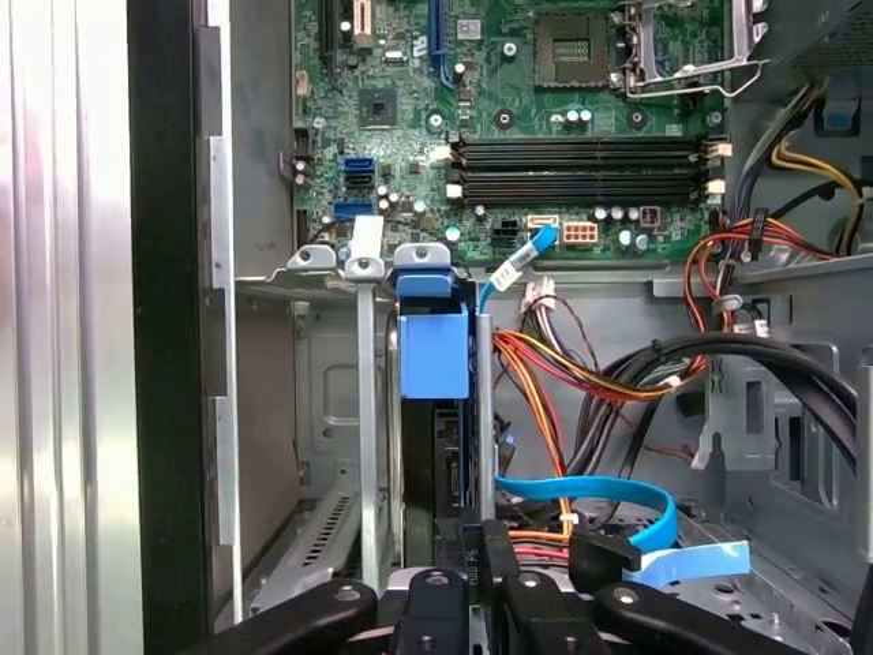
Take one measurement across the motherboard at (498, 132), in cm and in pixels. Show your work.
Physical size ~ 24.5 cm
Edges: (293, 132), (724, 132)
Apparent size = 724 - 293 = 431 px
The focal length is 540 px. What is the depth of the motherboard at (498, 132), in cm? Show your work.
Depth = focal length * physical size / apparent size = 540 * 24.5 / 431 = 30.7 cm
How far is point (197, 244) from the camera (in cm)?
15.4
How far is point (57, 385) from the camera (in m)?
0.331
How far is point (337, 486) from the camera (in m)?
0.324
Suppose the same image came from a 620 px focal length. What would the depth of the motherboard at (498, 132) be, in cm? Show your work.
Depth = focal length * physical size / apparent size = 620 * 24.5 / 431 = 35.2 cm
